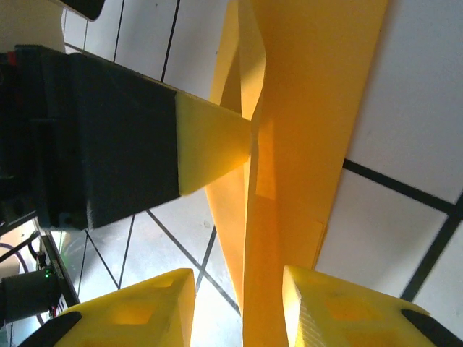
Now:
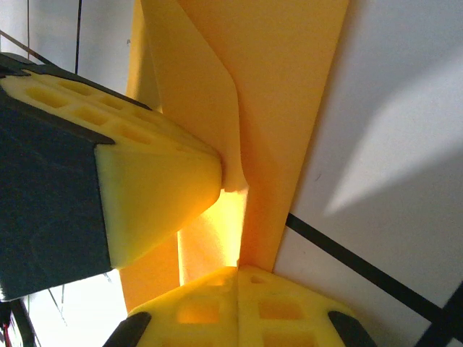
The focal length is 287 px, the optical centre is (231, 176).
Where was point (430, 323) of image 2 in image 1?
[447, 216]
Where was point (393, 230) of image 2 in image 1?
[422, 158]
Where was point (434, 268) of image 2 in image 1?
[449, 178]
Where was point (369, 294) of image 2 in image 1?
[405, 205]
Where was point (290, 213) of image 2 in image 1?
[346, 158]
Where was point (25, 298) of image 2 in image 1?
[76, 279]
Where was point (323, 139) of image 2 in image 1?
[373, 105]
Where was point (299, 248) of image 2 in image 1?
[354, 182]
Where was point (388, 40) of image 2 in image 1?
[418, 40]
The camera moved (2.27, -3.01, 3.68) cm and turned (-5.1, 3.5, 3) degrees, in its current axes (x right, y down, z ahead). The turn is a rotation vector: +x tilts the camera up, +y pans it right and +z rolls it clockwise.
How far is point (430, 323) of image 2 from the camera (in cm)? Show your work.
Match in image 1: (447, 216)
Lens distortion: small
With the camera's turn undone = (447, 216) rotated by (5.1, -3.5, -3) degrees = (420, 179)
Disparity in y = 179 - 323 = -144 px
Pixels from centre = 179 - 176 = 3 px
Depth = (focal length · move down - pixels from centre · move ahead) / disparity = (287 · (-3.01) - 3 · 3.68) / (-144) = (-863.87 - 11.04) / (-144) = -874.91 / (-144) = 6.1 cm
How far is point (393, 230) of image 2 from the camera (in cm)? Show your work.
Match in image 1: (422, 158)
Lens distortion: small
With the camera's turn undone = (422, 158) rotated by (5.1, -3.5, -3) degrees = (398, 124)
Disparity in y = 124 - 230 = -106 px
Pixels from centre = 124 - 176 = -52 px
Depth = (focal length · move down - pixels from centre · move ahead) / disparity = (287 · (-3.01) - (-52) · 3.68) / (-106) = (-863.87 - (-191.36)) / (-106) = -672.51 / (-106) = 6.3 cm
